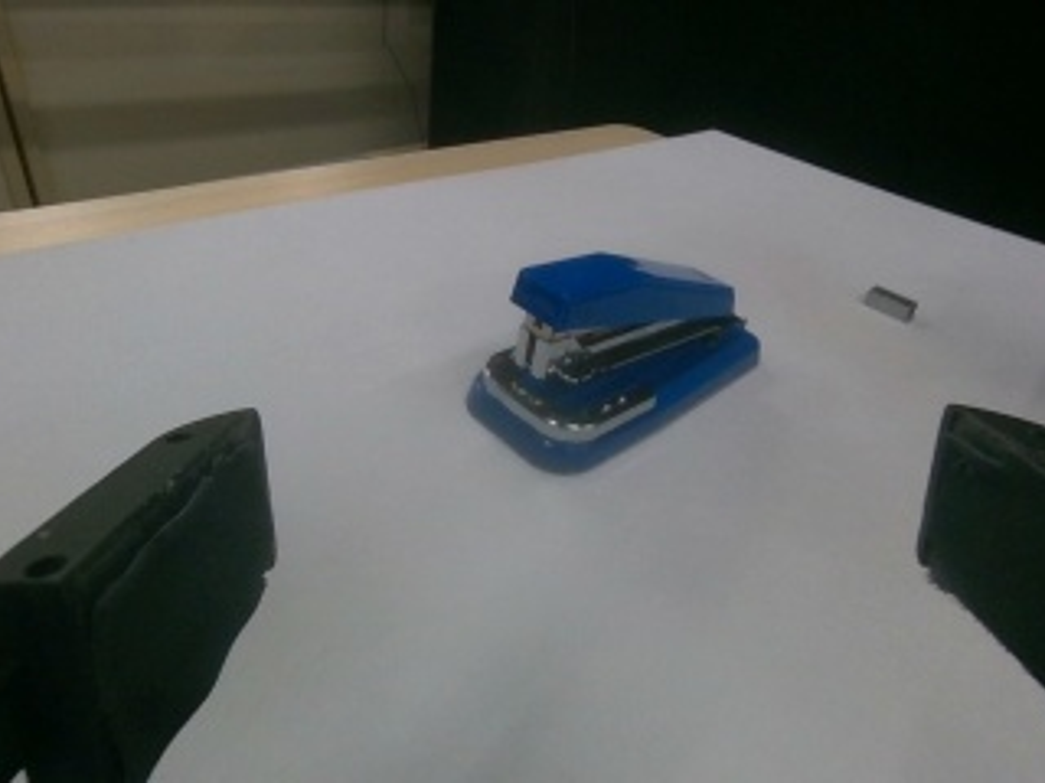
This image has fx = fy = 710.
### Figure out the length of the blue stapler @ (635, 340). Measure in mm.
~106 mm

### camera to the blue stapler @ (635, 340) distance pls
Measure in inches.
~10.6 in

